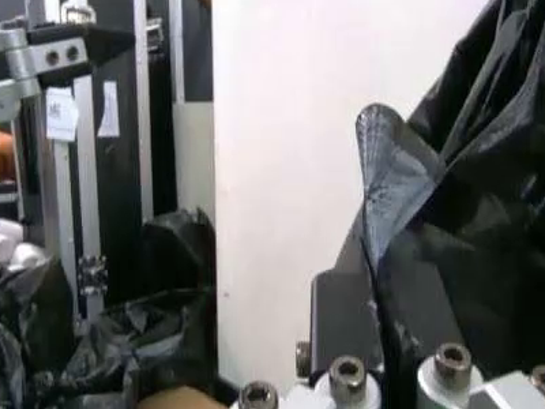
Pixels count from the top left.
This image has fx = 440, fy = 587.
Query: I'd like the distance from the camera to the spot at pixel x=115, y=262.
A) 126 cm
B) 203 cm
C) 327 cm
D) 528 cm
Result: A) 126 cm
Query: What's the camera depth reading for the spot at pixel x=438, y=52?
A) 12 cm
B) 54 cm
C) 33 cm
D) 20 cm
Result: B) 54 cm
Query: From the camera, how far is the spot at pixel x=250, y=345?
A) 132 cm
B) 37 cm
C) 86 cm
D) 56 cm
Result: C) 86 cm
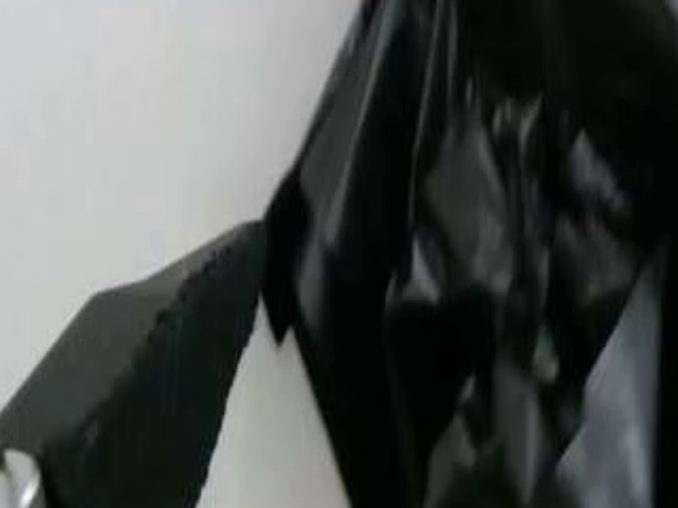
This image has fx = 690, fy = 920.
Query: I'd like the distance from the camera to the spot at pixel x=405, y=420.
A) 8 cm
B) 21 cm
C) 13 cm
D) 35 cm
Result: D) 35 cm
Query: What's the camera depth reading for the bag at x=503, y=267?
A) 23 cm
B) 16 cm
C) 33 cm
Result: C) 33 cm
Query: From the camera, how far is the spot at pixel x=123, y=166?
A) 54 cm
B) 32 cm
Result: B) 32 cm
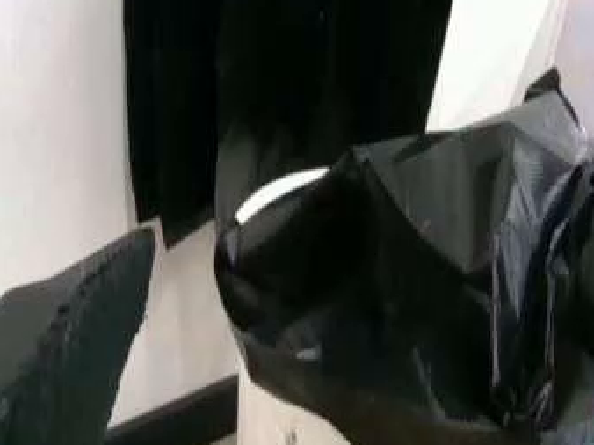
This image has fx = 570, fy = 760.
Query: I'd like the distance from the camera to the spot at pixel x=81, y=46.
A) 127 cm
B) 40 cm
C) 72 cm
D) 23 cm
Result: B) 40 cm
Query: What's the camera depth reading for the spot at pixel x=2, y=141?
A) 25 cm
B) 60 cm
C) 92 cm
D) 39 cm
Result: D) 39 cm
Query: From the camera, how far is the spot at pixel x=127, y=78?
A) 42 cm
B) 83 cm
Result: A) 42 cm
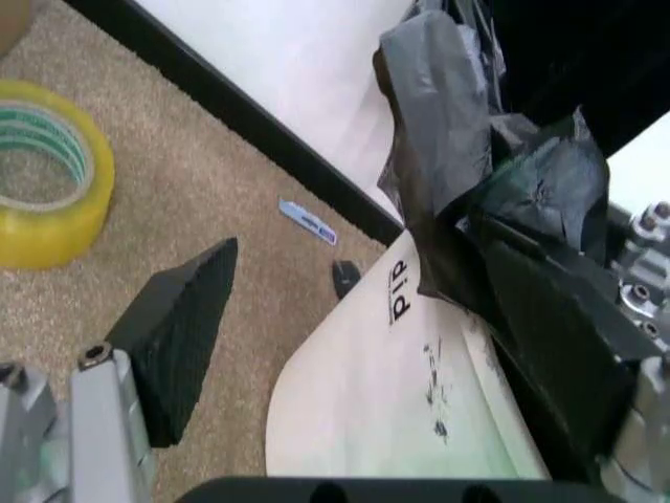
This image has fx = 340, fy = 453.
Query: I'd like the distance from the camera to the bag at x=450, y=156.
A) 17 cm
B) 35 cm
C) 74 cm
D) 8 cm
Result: A) 17 cm
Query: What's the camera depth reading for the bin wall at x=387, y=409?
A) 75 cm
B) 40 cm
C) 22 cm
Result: C) 22 cm
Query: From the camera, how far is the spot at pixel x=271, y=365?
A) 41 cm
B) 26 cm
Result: A) 41 cm
